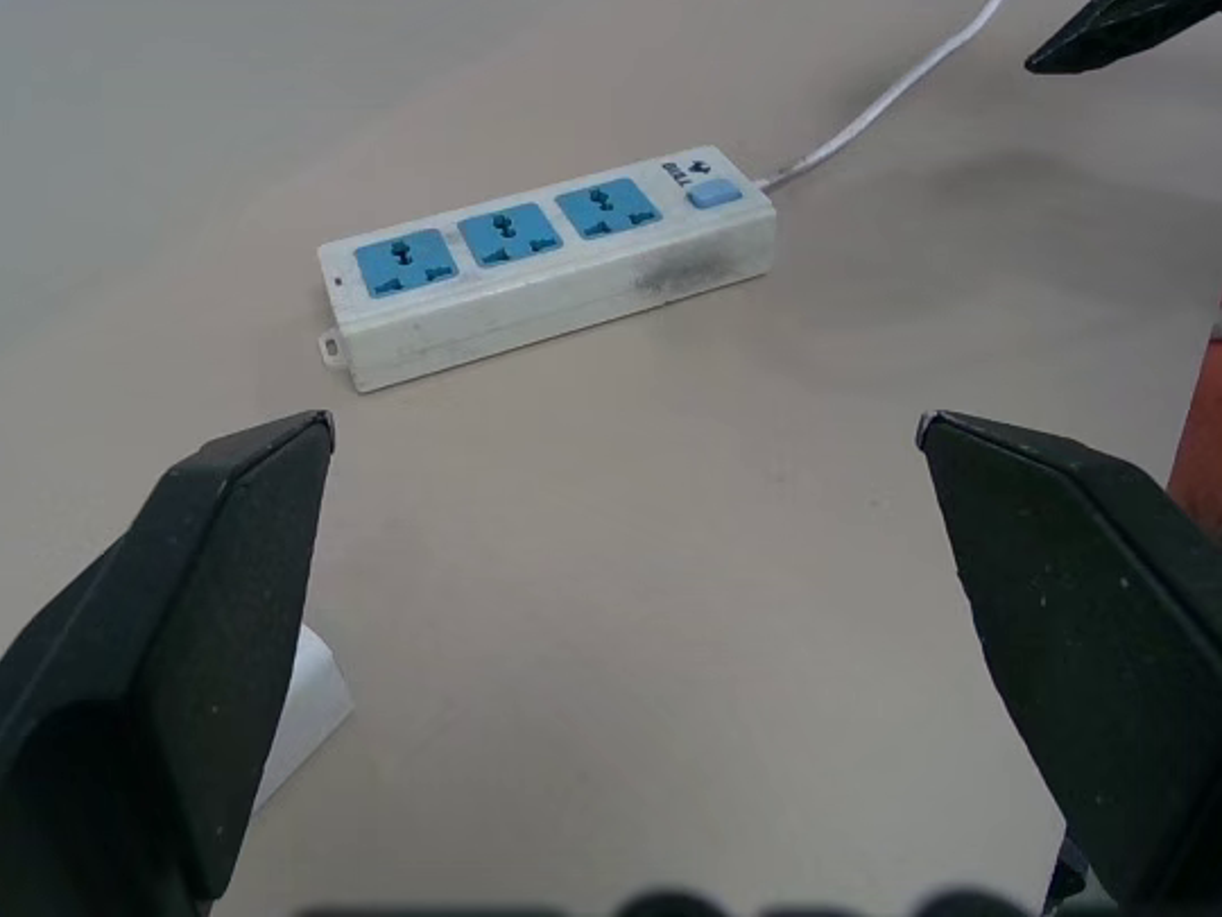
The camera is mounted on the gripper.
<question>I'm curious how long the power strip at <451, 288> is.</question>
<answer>Roughly 6.7 in.</answer>
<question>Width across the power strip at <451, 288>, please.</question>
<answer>Roughly 2.3 in.</answer>
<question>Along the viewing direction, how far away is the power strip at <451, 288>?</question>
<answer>Roughly 12.6 in.</answer>
